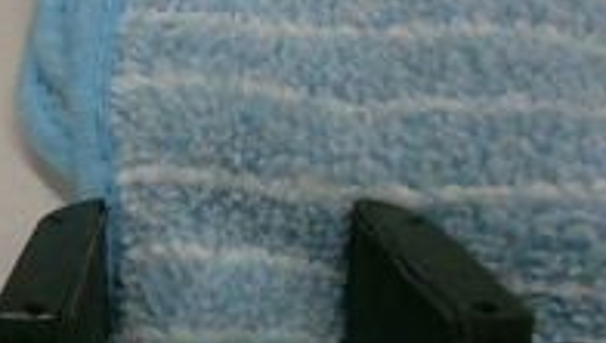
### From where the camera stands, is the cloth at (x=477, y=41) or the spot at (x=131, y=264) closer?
It looks like the spot at (x=131, y=264) is nearer.

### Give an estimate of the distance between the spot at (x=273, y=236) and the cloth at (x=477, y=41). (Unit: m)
That's roughly 0.048 m.

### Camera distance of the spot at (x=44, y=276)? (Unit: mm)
73 mm.

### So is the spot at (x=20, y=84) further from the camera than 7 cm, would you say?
Yes

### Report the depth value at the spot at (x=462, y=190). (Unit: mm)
Maybe 106 mm.

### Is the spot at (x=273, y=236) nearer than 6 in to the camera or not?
Yes

